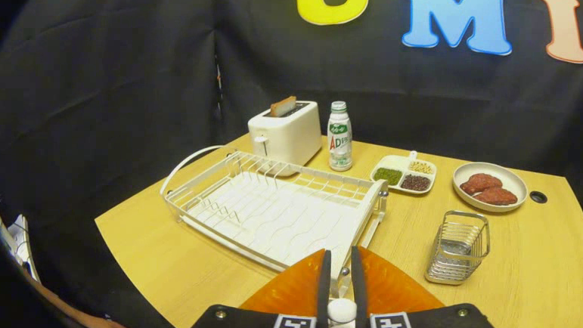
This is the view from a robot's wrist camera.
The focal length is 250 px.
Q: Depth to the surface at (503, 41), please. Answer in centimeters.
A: 43 centimeters.
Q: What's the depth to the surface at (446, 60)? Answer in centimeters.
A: 57 centimeters.
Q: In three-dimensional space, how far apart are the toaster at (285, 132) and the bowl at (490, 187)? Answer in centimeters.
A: 51 centimeters.
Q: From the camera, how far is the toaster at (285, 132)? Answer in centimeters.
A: 57 centimeters.
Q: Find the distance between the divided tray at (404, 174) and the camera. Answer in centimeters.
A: 56 centimeters.
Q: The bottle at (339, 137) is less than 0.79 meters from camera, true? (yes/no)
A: Yes.
